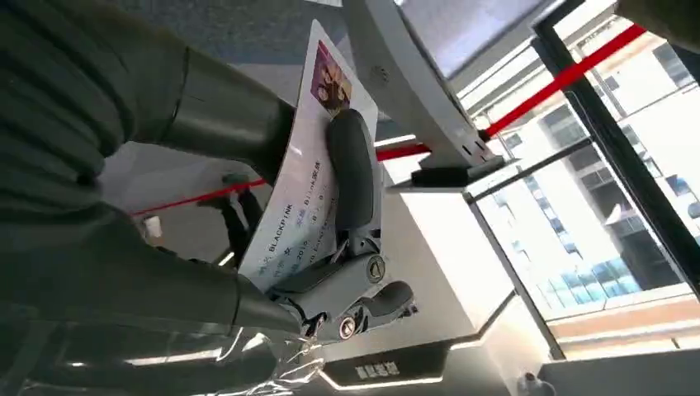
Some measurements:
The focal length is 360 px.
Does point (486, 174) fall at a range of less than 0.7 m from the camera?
No.
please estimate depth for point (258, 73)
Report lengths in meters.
1.76 m.
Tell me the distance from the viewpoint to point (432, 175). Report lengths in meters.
1.20 m.
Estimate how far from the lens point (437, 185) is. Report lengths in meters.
1.13 m.
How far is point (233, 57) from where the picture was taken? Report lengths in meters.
1.57 m.
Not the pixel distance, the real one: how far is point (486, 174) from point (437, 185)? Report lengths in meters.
0.16 m.
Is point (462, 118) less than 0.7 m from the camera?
No.
